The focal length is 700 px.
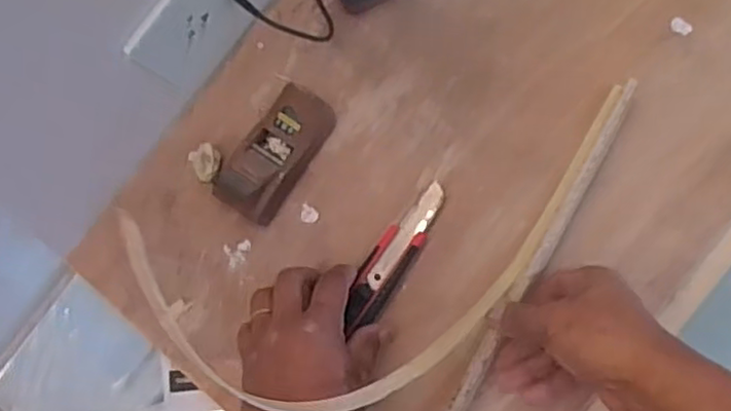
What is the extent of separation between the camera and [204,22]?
53.2 cm

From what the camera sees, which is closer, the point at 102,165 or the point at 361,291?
the point at 361,291

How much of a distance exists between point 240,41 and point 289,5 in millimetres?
49

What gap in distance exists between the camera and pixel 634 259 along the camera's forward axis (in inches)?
19.35

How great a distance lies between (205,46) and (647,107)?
13.22 inches

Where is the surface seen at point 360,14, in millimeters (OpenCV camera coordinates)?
(-2, -152, 568)

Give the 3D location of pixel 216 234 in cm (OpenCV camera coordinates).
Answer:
(-11.5, 2.4, 56.4)

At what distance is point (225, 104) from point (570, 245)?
294mm

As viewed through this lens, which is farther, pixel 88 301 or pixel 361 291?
pixel 88 301

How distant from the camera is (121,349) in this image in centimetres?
57.3

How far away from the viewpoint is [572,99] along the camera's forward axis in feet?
1.715

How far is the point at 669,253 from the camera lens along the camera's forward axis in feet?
1.598

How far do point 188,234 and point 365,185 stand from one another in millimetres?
147

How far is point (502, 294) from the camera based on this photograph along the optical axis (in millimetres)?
473

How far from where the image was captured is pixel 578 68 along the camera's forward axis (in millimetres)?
524

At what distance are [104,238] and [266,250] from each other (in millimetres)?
134

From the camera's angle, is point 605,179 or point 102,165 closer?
point 605,179

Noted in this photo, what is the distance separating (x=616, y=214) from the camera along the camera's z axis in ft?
1.651

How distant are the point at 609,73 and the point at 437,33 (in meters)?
0.137

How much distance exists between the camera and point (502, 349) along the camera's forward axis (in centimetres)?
49.0

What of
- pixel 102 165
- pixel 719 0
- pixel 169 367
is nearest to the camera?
pixel 719 0

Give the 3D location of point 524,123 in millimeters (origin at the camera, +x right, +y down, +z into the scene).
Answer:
(123, -63, 529)

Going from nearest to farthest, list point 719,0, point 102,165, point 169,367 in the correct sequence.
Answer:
point 719,0
point 169,367
point 102,165
